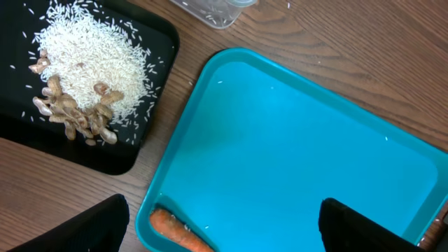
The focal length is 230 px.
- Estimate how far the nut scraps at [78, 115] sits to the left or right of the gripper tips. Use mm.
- left: 179 mm
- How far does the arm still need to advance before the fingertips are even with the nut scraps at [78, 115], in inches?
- around 7.2 in
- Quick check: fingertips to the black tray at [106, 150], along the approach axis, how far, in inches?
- around 7.1 in
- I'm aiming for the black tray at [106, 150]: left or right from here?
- left
